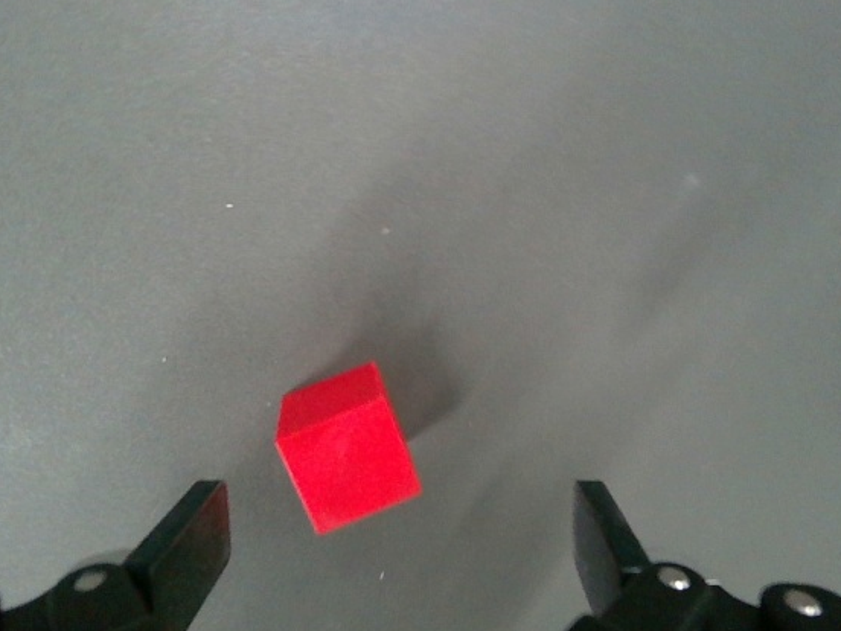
<question>Would the red cube go between two walls 20 mm apart?</question>
<answer>No</answer>
<question>Looking at this photo, what's the depth of the red cube in mm? Tell me briefly.</question>
<answer>In this image, the depth of the red cube is roughly 170 mm.</answer>
